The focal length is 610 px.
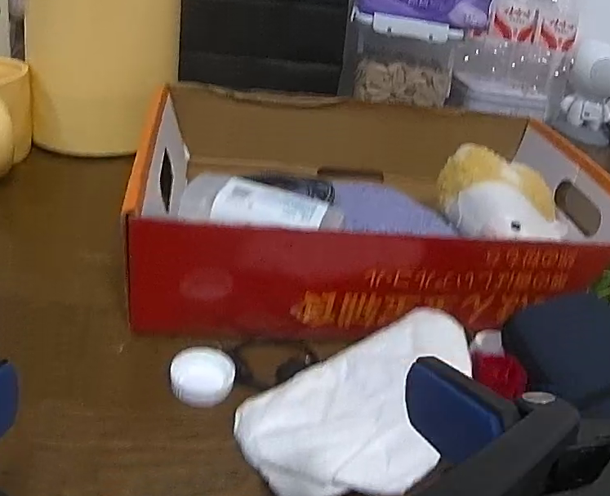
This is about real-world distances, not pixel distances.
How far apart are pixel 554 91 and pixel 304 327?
591 mm

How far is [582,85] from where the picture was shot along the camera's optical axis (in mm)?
728

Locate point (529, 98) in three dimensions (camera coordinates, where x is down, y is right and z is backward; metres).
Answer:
(-0.163, 0.258, -0.645)

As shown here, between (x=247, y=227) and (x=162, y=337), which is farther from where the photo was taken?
(x=162, y=337)

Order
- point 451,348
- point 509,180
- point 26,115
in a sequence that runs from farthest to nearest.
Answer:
point 26,115 → point 509,180 → point 451,348

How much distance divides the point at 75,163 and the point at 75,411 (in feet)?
0.926

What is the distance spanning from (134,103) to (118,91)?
0.018m

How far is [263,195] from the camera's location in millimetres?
318

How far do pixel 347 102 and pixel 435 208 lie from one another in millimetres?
112

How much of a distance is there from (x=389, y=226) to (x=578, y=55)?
1.600 ft

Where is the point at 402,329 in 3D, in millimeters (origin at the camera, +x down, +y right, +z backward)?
(39, 47, -288)

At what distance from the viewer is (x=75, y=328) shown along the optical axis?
305 millimetres

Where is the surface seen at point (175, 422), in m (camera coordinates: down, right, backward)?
(0.078, -0.056, -0.262)

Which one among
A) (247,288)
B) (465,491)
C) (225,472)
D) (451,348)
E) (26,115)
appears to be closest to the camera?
(465,491)

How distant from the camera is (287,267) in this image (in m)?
0.294

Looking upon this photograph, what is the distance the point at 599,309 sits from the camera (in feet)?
0.990

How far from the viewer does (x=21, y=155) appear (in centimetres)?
46.9

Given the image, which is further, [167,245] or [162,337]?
[162,337]

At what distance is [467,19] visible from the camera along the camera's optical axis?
1.883ft

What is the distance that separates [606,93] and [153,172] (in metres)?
0.645

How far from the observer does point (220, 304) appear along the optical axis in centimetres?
30.2

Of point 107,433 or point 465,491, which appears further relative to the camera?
point 107,433

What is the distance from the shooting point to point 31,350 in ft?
0.936
